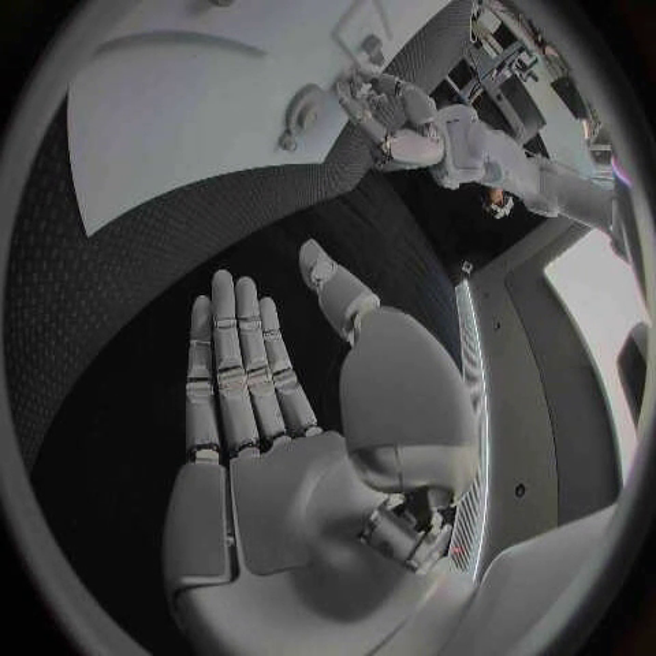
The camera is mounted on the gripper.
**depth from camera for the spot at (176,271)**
20.5 cm

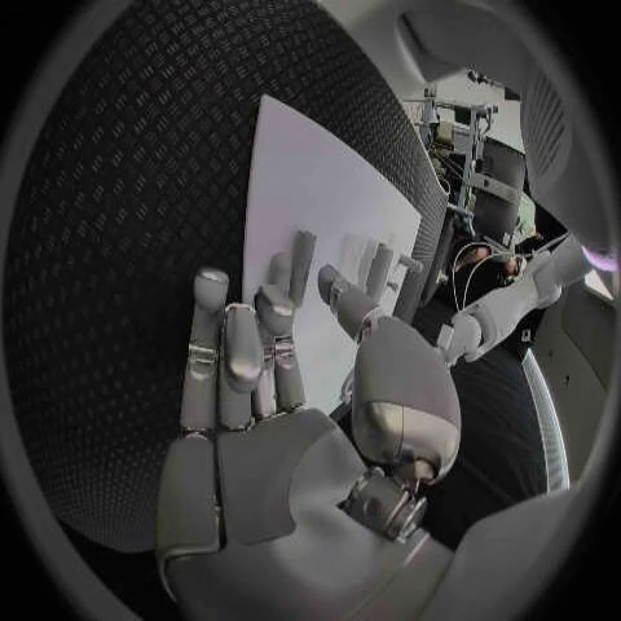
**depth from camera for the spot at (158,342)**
9.4 cm

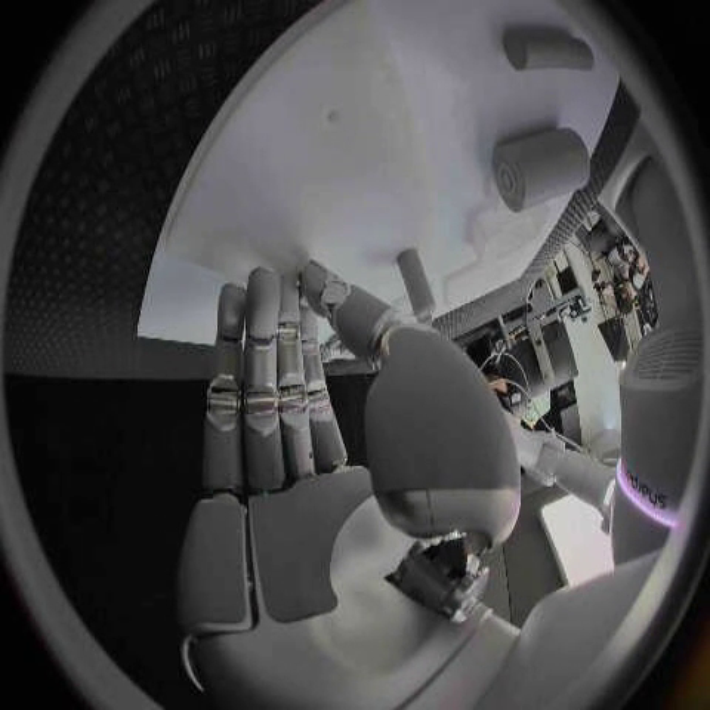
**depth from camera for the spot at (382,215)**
10.6 cm

